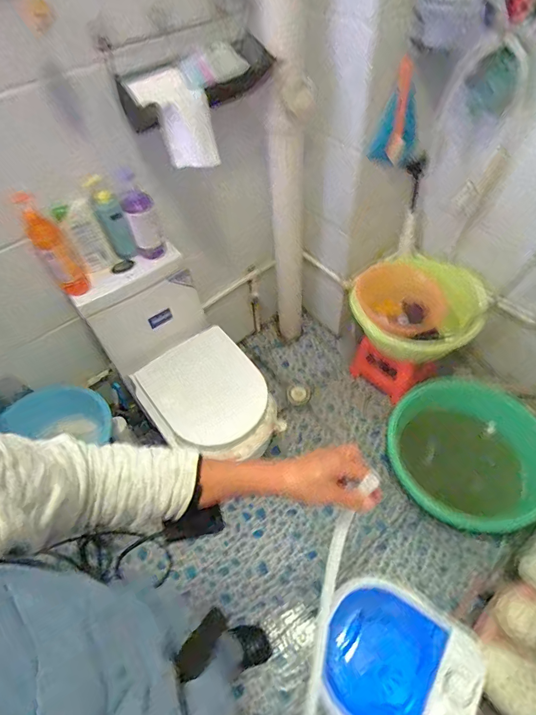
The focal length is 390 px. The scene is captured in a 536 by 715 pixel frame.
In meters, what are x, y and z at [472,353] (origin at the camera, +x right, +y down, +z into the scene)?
(0.850, -0.015, 1.616)

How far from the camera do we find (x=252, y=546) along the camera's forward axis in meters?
1.44

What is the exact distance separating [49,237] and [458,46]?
3.929 ft

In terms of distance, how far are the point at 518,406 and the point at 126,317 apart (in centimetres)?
143.7

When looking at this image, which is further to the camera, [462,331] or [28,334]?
[462,331]

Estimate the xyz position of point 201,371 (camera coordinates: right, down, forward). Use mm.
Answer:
(-241, 52, 1400)

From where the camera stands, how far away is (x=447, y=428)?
5.133 feet

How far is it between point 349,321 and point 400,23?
114.8 cm

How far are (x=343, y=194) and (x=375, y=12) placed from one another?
2.011 ft

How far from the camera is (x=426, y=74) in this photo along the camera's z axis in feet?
3.67

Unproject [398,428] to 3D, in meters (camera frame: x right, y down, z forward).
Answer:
(0.547, 0.298, 1.635)

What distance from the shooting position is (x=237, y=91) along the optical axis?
1.11 metres

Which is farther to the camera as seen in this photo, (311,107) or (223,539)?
(223,539)

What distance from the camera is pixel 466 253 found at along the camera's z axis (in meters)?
1.54

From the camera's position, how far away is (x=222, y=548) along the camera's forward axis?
1445 mm

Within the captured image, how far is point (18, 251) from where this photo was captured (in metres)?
1.05

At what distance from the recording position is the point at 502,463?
1.42 m

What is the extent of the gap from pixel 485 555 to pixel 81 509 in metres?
1.43

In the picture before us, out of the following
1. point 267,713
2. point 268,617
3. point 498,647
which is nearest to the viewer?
point 498,647

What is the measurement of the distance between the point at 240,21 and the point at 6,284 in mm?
1016

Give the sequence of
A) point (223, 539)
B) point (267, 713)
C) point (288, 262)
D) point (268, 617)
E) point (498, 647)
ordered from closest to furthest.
point (498, 647) → point (267, 713) → point (268, 617) → point (223, 539) → point (288, 262)

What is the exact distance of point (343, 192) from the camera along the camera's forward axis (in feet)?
5.30

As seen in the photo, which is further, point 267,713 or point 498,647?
point 267,713
